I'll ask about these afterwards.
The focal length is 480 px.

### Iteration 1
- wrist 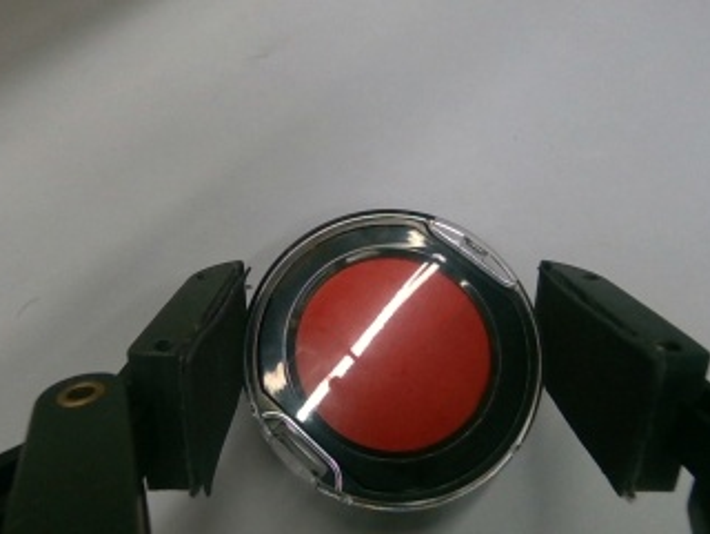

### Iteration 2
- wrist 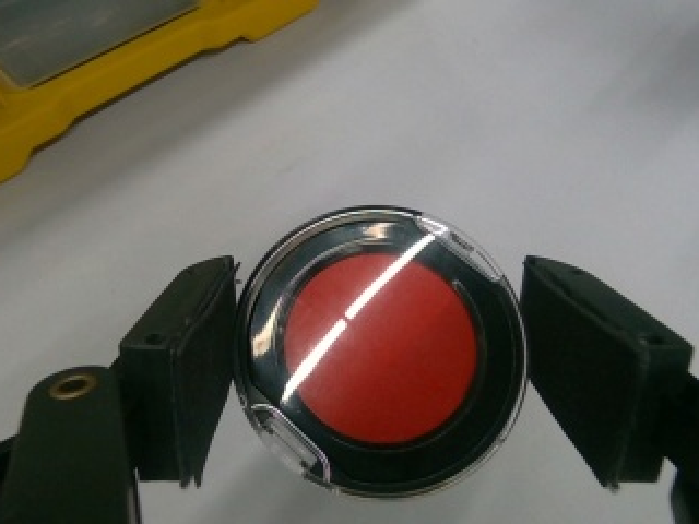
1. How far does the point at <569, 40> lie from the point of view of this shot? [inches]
11.7 inches
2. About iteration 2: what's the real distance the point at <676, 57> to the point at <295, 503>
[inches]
12.9 inches
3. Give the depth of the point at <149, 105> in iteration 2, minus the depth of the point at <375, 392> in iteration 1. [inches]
6.2 inches
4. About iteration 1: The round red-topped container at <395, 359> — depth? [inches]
3.3 inches
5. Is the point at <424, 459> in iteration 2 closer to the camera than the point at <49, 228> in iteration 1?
yes
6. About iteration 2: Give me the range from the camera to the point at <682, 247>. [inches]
8.7 inches
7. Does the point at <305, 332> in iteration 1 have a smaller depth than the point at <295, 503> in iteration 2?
yes
